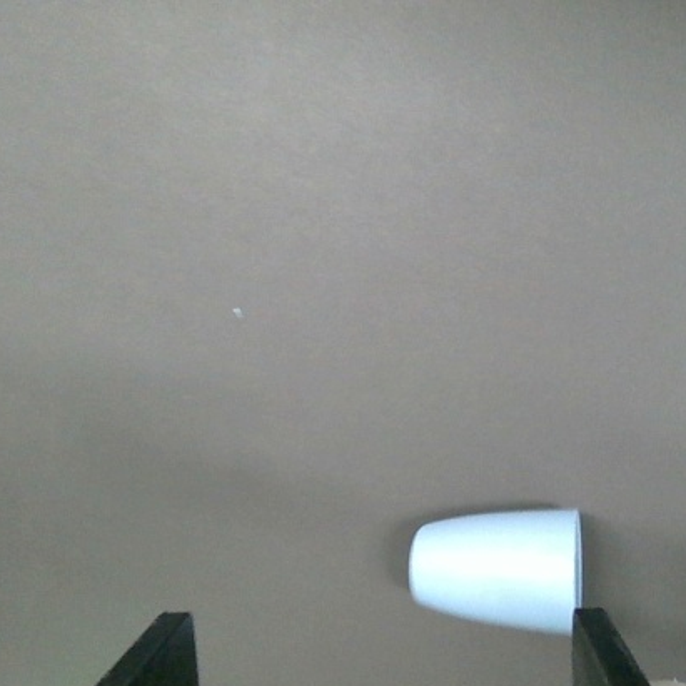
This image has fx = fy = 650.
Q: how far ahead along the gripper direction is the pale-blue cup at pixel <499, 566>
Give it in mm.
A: 234 mm
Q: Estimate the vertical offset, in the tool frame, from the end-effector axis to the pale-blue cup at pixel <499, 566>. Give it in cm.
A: 5.7 cm down
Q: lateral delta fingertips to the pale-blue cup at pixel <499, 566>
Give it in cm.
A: 5.5 cm right
